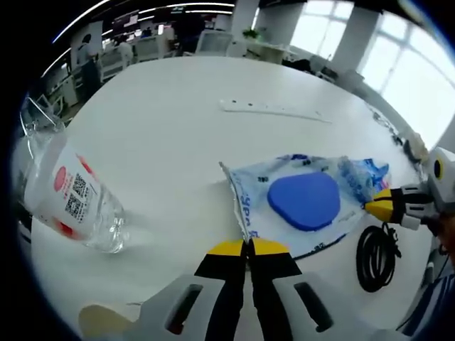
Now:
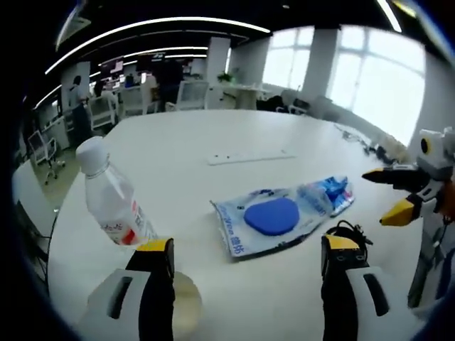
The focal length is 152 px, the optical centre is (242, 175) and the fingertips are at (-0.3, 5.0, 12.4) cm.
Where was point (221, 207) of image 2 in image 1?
[236, 176]
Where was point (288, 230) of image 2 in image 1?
[325, 224]
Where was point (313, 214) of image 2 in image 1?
[353, 204]
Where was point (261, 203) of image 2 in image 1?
[293, 176]
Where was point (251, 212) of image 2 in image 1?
[278, 189]
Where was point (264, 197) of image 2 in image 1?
[297, 166]
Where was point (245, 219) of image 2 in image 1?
[269, 199]
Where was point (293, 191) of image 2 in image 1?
[334, 164]
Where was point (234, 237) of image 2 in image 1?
[252, 231]
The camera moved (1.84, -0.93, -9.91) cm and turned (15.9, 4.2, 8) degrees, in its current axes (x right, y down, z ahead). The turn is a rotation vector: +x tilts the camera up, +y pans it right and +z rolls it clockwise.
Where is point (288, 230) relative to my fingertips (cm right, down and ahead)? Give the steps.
Match in image 1: (325, 224)
Lens distortion: too large to triangulate
Depth ≈ 23.7 cm
Right of the camera ≈ 7.8 cm
Down from the camera ≈ 9.4 cm
From the fingertips = (right, down, depth) − fingertips = (7.8, 9.4, 23.7) − (-0.3, 5.0, 12.4) = (8.1, 4.4, 11.3) cm
Would the fingertips close on that exact spot? no
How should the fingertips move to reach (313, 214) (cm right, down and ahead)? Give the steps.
Match in image 1: (353, 204)
Lens distortion: too large to triangulate
Depth ≈ 26.9 cm
Right of the camera ≈ 13.9 cm
Down from the camera ≈ 7.7 cm
From the fingertips = (right, down, depth) − fingertips = (13.9, 7.7, 26.9) − (-0.3, 5.0, 12.4) = (14.2, 2.7, 14.5) cm
Would the fingertips close on that exact spot? no
